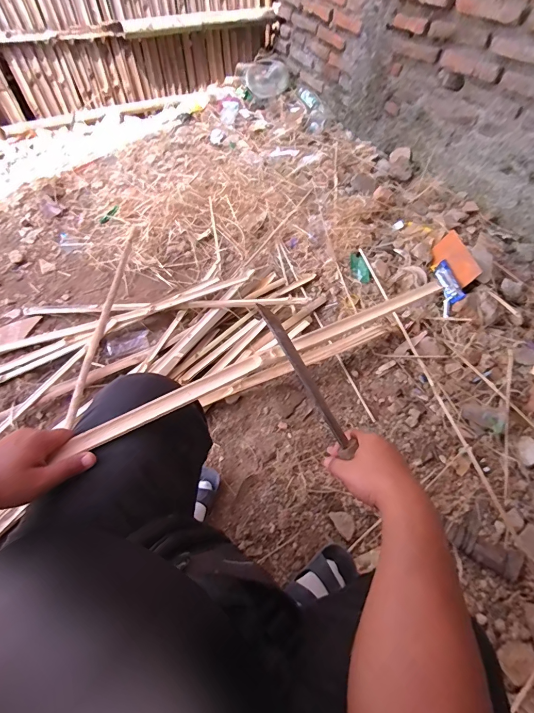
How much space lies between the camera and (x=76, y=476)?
428mm

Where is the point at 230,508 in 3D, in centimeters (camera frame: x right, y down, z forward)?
(-8.2, 33.8, 80.6)

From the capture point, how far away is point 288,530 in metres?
0.786

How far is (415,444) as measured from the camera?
89.3cm

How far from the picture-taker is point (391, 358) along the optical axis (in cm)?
102.7

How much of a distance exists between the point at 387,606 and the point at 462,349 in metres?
0.846

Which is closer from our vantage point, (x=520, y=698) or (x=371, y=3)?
(x=520, y=698)

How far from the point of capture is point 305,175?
1459 millimetres

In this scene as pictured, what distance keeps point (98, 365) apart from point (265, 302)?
498mm

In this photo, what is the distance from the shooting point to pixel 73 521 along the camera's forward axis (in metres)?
0.414

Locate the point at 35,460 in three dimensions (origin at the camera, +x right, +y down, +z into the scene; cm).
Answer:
(-26.2, 11.8, 41.2)

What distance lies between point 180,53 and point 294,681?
235.6 cm

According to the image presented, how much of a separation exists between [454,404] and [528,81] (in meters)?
1.039

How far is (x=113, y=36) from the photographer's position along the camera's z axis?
157.9 cm

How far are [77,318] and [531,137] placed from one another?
5.079 ft

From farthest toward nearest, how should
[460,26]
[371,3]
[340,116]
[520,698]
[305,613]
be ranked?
[340,116], [371,3], [460,26], [520,698], [305,613]

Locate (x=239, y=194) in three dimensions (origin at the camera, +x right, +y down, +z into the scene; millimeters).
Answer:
(-101, -603, 1351)

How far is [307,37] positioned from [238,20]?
354 millimetres

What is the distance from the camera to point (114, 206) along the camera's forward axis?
4.632ft

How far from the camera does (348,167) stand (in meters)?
1.480

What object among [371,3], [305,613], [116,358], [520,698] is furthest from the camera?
[371,3]

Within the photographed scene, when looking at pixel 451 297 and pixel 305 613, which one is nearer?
pixel 305 613
